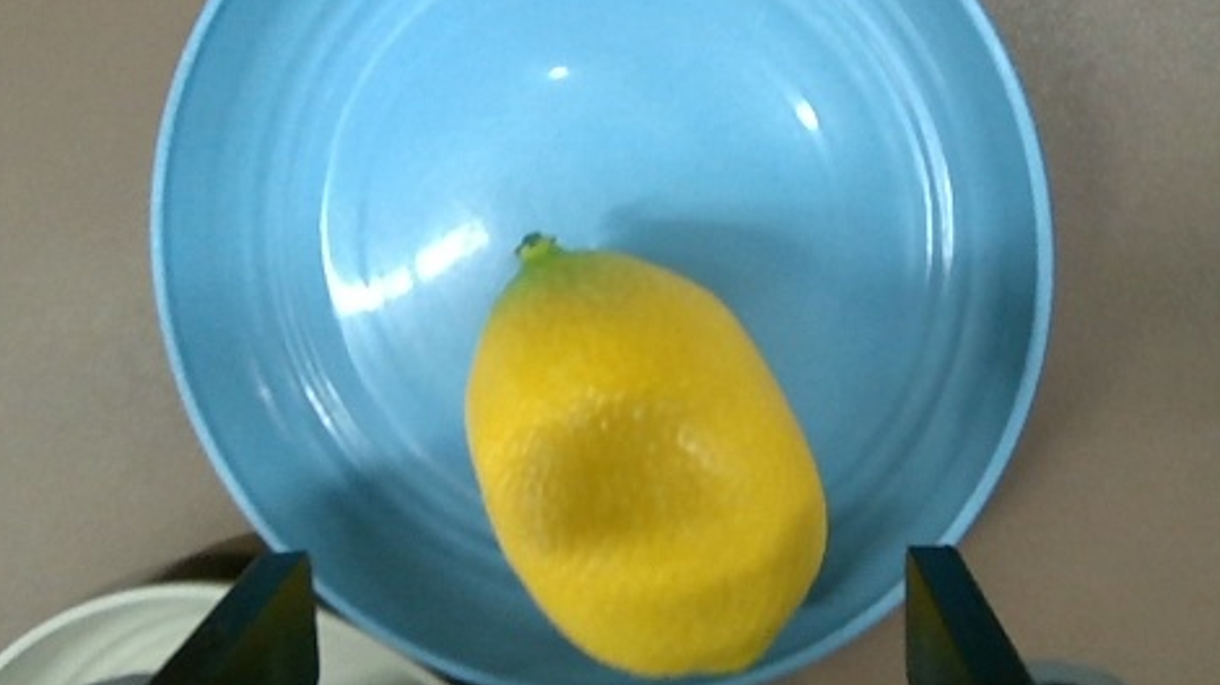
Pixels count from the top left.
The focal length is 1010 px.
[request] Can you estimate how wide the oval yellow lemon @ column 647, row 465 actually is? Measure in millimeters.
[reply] Looks like 60 mm.
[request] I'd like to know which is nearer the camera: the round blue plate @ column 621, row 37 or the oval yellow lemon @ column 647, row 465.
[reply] The nearer one is the oval yellow lemon.
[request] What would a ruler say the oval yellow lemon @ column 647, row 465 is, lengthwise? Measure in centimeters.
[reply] It measures roughly 9.2 cm.
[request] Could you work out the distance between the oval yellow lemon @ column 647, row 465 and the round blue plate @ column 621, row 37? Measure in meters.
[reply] Estimated: 0.098 m.
